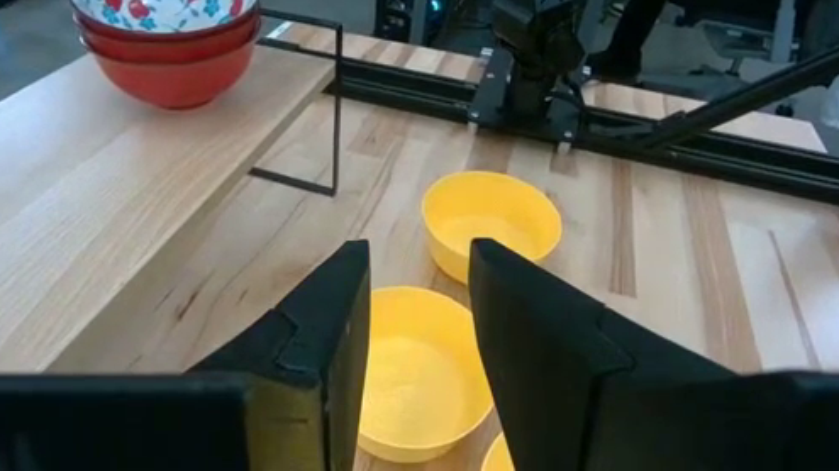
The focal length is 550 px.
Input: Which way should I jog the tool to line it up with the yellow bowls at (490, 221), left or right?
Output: right
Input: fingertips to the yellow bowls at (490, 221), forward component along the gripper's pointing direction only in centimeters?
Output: 37.7
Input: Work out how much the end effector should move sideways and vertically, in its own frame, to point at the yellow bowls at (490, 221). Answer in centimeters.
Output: right 9.8, then down 16.7
